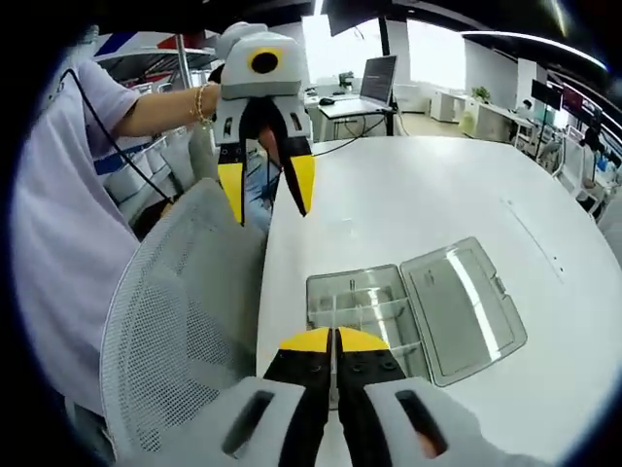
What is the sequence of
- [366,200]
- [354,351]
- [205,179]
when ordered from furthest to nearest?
[366,200], [205,179], [354,351]

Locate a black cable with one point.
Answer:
(125, 160)

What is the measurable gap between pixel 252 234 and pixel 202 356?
23.3cm

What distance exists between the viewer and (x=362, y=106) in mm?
743

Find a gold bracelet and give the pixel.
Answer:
[198, 102]

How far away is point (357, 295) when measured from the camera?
273 millimetres

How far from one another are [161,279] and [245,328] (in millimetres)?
139

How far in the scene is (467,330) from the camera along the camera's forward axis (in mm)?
165

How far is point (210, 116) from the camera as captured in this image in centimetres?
21.0

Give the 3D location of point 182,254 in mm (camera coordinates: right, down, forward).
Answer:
(-198, 24, 229)

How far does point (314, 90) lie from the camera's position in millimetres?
2693

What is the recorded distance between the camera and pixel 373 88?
73.7 centimetres

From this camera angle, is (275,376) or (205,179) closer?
(275,376)

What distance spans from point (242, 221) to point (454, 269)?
242 mm

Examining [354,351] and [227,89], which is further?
[227,89]

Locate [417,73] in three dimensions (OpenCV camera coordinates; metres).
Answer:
(2.003, -3.609, 3.106)

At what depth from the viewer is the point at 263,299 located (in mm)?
286

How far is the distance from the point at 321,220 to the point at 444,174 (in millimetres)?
378

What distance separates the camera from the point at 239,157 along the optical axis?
0.140m
